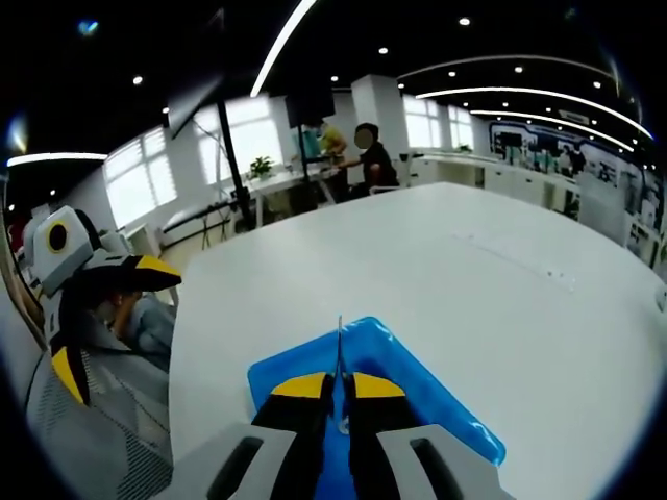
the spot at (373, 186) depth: 1851mm
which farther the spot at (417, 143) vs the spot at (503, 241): The spot at (417, 143)
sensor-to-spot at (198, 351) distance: 243mm
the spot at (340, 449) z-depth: 132mm
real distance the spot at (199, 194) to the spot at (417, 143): 4852mm
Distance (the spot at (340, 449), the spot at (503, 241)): 489mm
